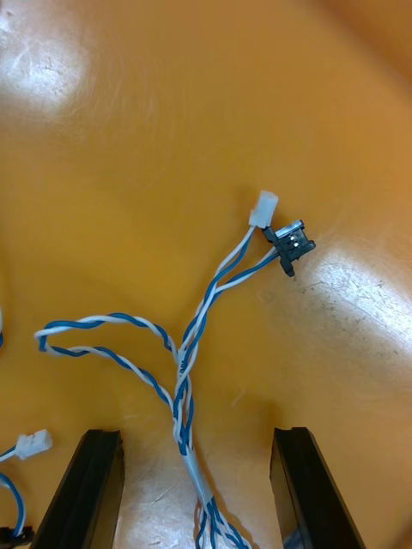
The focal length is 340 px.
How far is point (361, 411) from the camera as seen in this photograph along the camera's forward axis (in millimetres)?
109

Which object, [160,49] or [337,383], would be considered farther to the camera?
[337,383]

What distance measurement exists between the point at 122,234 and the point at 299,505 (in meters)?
0.08

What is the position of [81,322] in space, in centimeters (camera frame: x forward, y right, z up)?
(9.4, -3.3, -1.3)

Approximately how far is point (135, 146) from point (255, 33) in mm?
41

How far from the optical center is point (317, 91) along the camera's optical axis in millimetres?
89

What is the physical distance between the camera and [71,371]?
9.6 centimetres

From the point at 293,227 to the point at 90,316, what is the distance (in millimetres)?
60

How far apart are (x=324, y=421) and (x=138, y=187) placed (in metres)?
0.09

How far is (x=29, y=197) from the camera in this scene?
0.284ft

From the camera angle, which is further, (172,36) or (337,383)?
(337,383)

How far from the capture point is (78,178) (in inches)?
3.42

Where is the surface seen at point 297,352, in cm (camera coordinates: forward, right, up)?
(10.2, 3.0, -2.4)

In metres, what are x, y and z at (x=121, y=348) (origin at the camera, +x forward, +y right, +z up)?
(0.097, -0.022, -0.021)

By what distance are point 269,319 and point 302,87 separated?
6.4 cm

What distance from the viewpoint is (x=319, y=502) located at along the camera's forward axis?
0.250 ft

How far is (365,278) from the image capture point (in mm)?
100

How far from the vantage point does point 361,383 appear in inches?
4.19

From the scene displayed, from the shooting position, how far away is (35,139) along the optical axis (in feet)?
0.28

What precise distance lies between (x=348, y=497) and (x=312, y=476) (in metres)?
0.05
